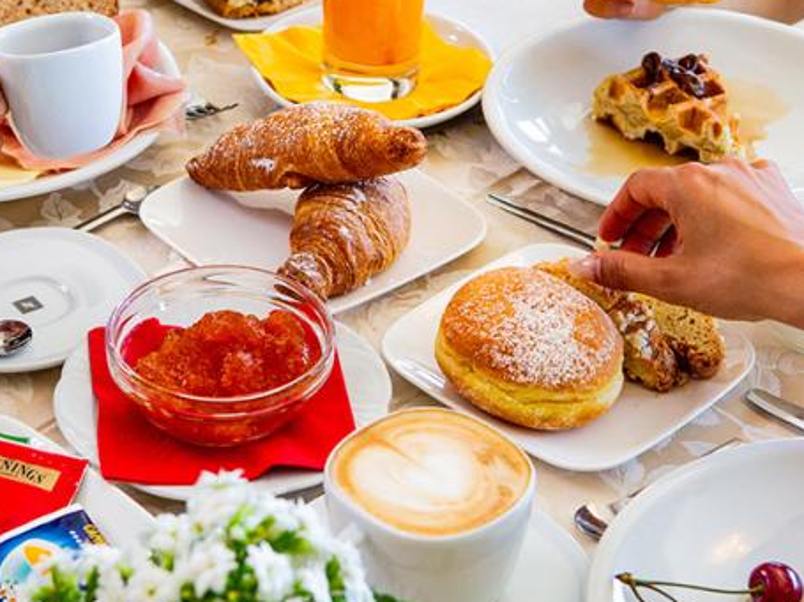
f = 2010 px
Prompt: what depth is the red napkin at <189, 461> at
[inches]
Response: About 40.6 in

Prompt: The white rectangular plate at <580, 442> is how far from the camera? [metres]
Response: About 1.059 m

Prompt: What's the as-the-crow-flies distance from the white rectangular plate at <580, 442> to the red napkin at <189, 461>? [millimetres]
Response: About 205 mm

